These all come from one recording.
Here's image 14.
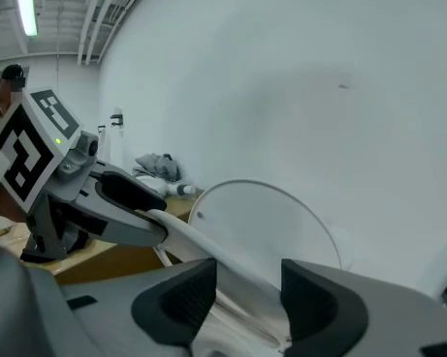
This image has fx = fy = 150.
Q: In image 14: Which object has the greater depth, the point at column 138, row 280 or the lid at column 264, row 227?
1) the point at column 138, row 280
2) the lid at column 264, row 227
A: 2
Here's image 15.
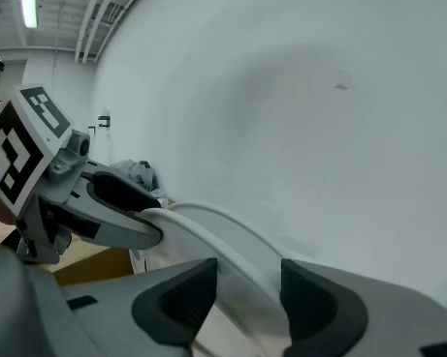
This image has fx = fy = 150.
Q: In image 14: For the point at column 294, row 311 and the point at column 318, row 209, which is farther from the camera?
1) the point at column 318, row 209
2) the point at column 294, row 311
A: 1
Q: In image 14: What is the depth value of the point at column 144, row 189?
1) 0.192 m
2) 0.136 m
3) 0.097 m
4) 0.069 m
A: 1
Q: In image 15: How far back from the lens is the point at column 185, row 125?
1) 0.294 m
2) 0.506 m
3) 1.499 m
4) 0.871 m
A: 2
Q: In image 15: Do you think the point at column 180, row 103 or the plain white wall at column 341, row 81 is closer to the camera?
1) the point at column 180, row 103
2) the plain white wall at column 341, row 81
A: 2
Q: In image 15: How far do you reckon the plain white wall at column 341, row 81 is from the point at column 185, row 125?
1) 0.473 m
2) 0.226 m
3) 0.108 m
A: 1
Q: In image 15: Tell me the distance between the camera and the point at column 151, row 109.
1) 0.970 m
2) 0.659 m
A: 2
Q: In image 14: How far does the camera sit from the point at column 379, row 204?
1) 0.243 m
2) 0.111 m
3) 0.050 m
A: 1
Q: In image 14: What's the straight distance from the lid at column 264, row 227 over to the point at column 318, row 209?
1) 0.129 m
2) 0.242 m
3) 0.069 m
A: 2
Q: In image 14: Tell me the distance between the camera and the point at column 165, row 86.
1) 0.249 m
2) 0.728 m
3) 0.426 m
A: 2
